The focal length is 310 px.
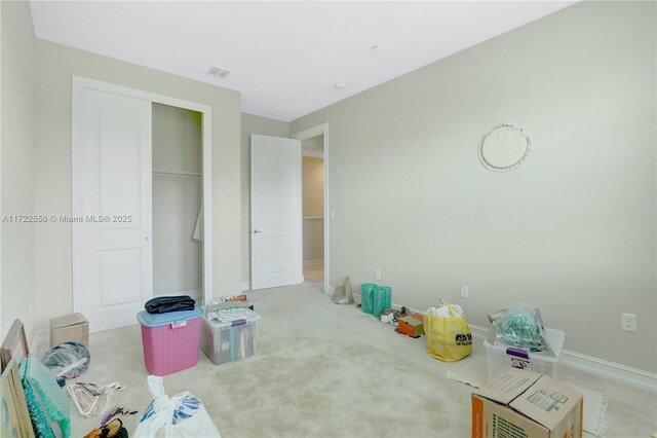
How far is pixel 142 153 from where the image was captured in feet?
10.8

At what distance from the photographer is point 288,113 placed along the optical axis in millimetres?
4762

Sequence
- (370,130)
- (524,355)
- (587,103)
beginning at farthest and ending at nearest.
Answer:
(370,130) → (587,103) → (524,355)

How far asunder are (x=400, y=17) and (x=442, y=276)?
235cm

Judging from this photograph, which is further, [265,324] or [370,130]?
[370,130]

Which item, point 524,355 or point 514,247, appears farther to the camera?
point 514,247

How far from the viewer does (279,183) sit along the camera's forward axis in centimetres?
480

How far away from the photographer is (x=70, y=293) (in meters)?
2.89

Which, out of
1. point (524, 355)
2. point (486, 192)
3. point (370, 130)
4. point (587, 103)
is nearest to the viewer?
point (524, 355)

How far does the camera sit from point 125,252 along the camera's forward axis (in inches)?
126

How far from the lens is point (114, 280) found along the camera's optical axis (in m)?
3.13

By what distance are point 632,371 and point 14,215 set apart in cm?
396

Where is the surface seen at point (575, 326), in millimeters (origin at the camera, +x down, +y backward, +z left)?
(804, -2318, -1850)

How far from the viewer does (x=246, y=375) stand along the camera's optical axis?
2.20 meters

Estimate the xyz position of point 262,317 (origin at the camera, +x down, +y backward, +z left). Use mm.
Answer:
(1082, -3414, 731)

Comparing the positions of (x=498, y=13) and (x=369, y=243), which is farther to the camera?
(x=369, y=243)

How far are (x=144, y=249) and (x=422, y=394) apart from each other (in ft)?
9.86

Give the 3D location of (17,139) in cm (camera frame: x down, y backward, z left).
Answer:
(-49, -189, 190)

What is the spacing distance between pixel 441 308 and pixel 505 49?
2261 mm

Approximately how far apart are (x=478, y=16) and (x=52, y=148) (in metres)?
3.81

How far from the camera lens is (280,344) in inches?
106

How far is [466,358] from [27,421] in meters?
2.62

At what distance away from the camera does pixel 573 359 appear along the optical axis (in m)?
2.33
